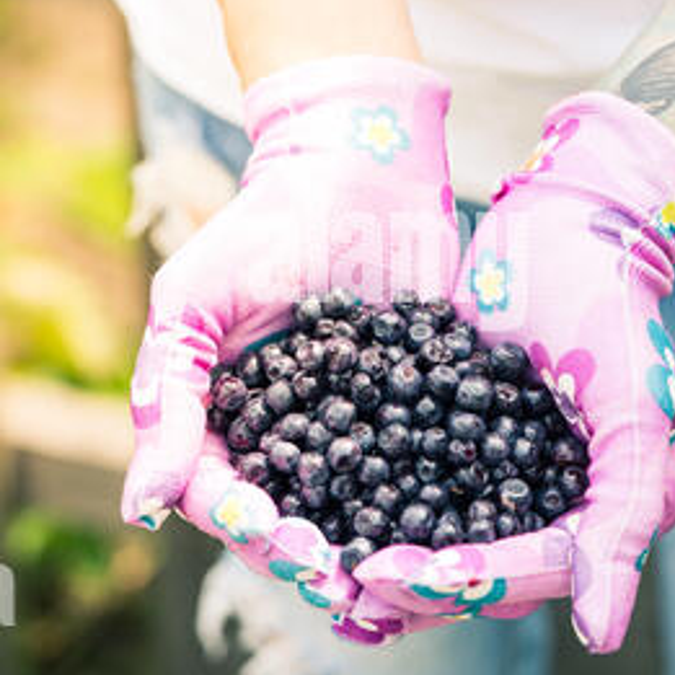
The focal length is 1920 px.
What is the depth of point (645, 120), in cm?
64.8
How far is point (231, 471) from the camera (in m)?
0.631
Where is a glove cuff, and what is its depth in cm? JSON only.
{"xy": [621, 164], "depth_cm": 64.9}
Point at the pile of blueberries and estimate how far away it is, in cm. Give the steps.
Location: (396, 428)
Edges: (213, 384), (585, 471)
Size in pixels = √((585 − 213)² + (471 − 384)²) = 382 px
Physical size ≈ 12.6 cm
Depth = focal length × physical size ÷ size in pixels = 1920 × 12.6 ÷ 382 = 63.3 cm
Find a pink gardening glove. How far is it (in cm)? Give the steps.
Location: (596, 337)
Edges: (585, 94), (606, 647)
Size in pixels = √((606 − 585)² + (647 − 94)²) = 553 px
Physical size ≈ 18.6 cm
Depth = focal length × physical size ÷ size in pixels = 1920 × 18.6 ÷ 553 = 64.6 cm
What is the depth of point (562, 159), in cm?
66.1
